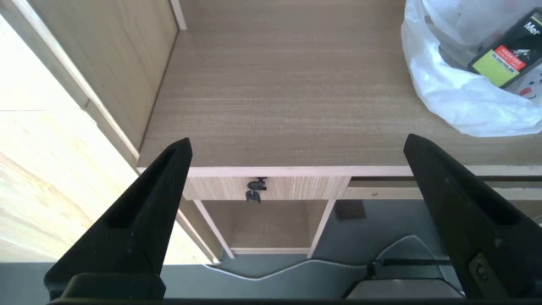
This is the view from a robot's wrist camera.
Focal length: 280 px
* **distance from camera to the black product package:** 37.6 centimetres
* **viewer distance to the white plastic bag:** 38.4 centimetres
